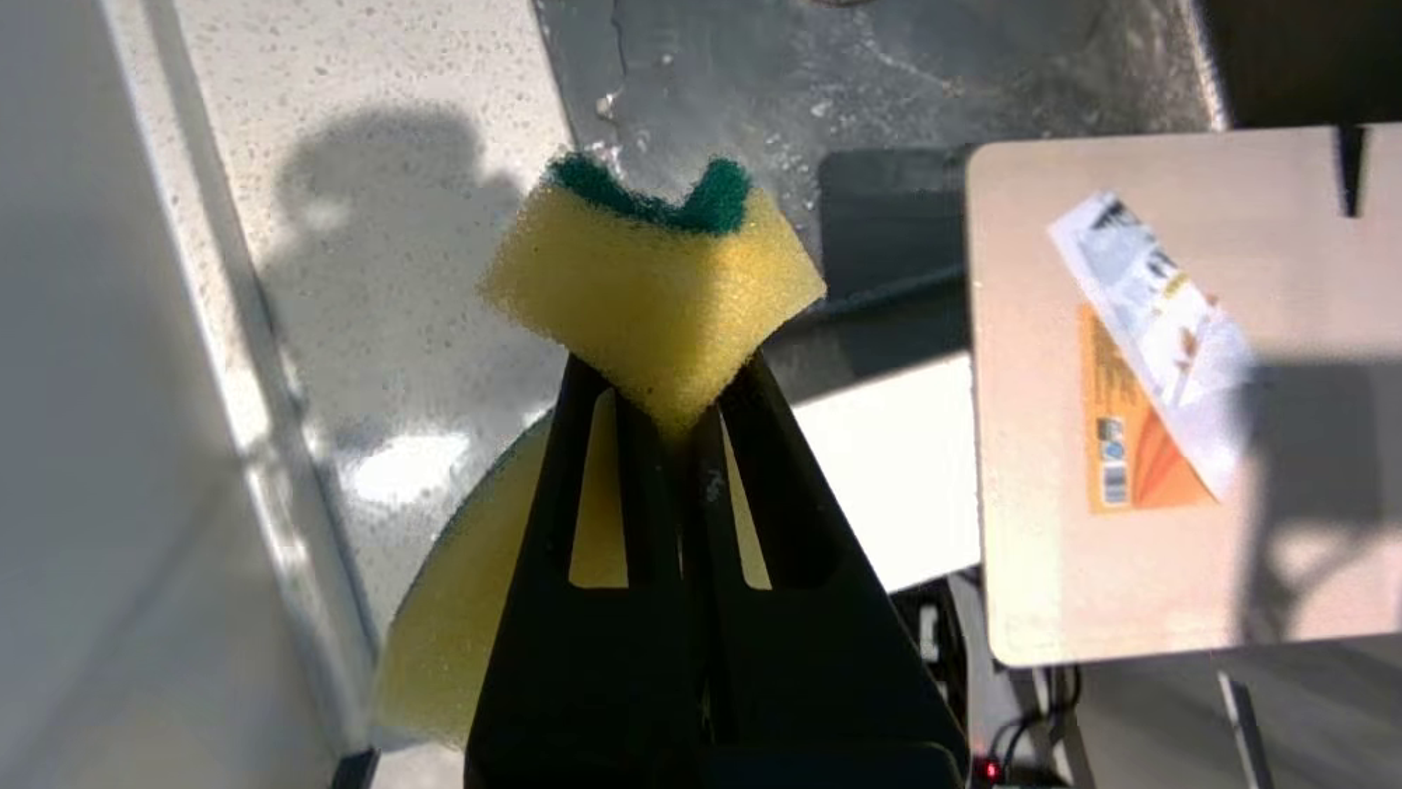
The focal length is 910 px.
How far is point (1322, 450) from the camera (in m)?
0.444
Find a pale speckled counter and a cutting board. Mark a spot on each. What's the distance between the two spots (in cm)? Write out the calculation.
Pale speckled counter: at (360, 39), depth ≈ 39.7 cm
Cutting board: at (1300, 489), depth ≈ 44.3 cm
Offset in the image plane ≈ 49.3 cm
Depth offset = 44.3 − 39.7 = 4.6 cm
Straight-line distance = √(offset in the image plane² + depth offset²) = √(49.3² + 4.6²) = 49.5 cm
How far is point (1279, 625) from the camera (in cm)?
44.1
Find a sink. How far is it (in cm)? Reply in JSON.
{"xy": [1101, 39], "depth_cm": 65.8}
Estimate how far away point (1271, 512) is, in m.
0.440
